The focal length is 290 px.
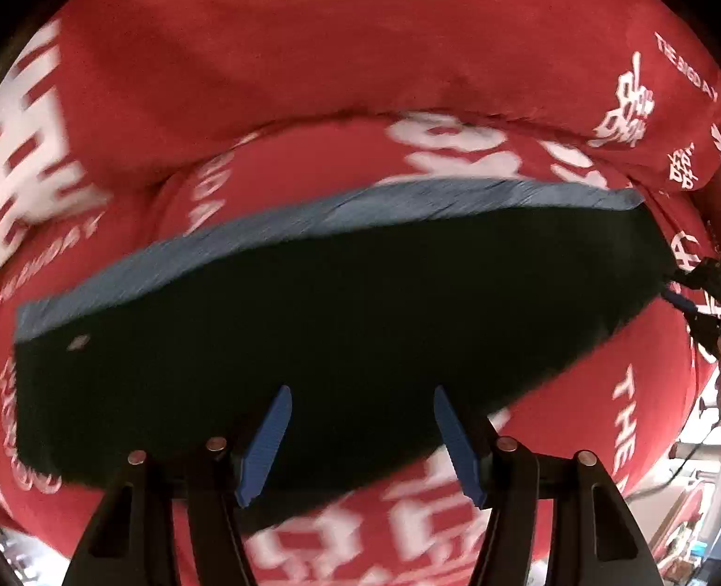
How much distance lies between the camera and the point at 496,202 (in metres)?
0.22

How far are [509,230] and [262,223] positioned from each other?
0.19 meters

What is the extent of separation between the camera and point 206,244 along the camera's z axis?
18.9 cm

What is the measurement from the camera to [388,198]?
7.98 inches

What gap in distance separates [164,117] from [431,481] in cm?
39.2

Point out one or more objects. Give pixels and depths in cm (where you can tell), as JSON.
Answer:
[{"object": "dark pants", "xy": [341, 330], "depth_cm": 17.8}, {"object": "red bedspread", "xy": [313, 64]}, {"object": "blue-grey waistband", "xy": [313, 227], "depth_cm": 19.7}]

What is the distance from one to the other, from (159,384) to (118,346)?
0.06 metres

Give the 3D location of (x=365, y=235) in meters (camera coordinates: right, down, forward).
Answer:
(0.004, -0.040, 0.201)

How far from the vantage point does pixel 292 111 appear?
0.25 meters

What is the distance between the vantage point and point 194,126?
0.730 ft

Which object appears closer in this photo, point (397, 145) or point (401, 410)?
point (401, 410)

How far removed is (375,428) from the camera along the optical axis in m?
0.16

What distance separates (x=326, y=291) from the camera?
0.610ft

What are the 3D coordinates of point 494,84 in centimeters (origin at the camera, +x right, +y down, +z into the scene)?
(13.8, -22.2, 21.9)

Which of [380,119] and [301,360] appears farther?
[380,119]

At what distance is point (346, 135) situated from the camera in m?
0.27

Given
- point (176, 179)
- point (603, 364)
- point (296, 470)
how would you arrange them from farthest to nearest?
point (176, 179)
point (603, 364)
point (296, 470)

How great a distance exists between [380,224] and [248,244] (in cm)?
9.5
